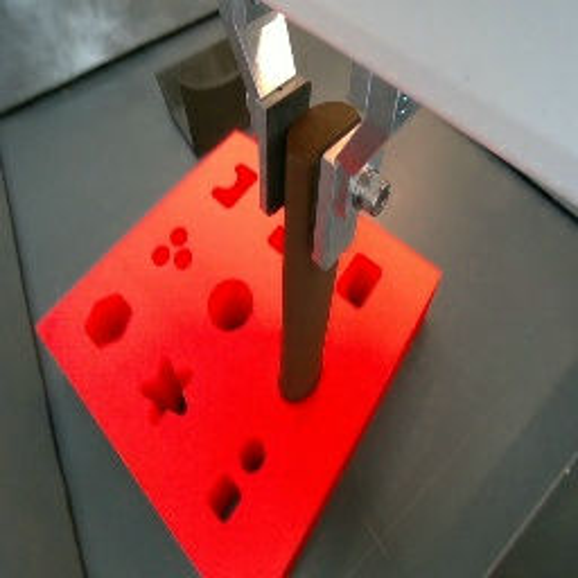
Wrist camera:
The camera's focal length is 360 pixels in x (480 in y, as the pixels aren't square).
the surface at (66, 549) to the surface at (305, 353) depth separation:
3.7 centimetres
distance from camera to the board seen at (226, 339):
26.2 centimetres
